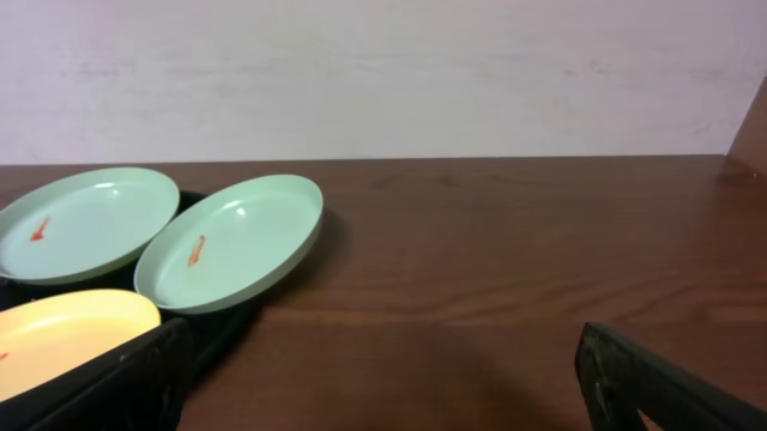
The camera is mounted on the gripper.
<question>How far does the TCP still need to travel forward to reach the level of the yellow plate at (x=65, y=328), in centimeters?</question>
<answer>around 16.9 centimeters</answer>
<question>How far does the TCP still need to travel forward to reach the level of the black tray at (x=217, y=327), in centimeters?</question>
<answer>around 16.6 centimeters</answer>
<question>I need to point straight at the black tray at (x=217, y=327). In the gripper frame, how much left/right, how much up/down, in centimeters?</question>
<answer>12.8 centimeters left; 13.6 centimeters down</answer>
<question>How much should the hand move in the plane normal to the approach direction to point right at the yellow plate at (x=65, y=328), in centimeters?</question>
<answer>25.4 centimeters left; 14.1 centimeters down</answer>
